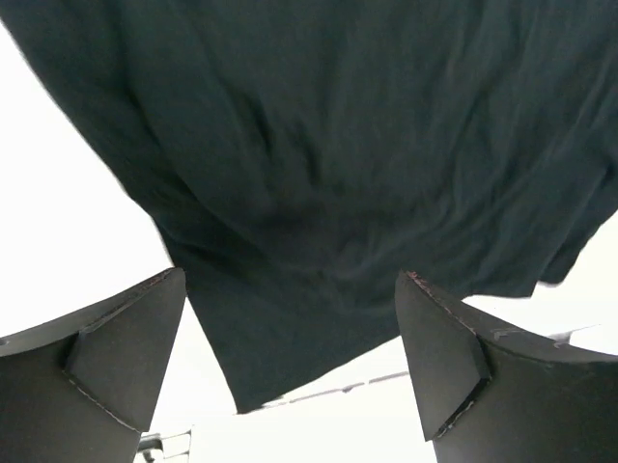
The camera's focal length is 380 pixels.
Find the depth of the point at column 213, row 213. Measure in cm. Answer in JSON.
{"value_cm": 23.0}
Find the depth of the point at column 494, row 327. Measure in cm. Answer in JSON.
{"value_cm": 8.7}
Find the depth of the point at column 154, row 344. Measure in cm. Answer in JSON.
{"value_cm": 11.9}
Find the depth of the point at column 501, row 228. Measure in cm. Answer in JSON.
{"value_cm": 36.6}
